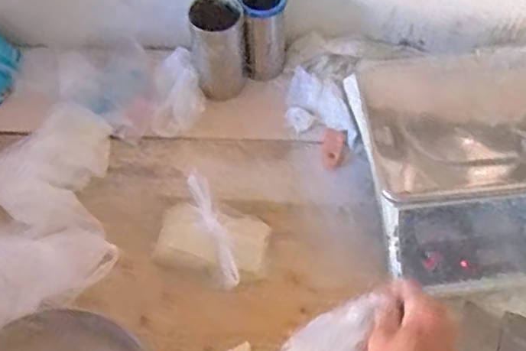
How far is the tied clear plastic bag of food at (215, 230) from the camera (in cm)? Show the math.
Edges: (164, 214), (262, 275)
Actual span ≈ 14.9 cm
Span in the image = √((262 - 164)² + (275 - 214)²) = 115 px
Focal length ≈ 600 px
Depth = focal length × actual span / span in the image = 600 × 14.9 / 115 = 77.7 cm
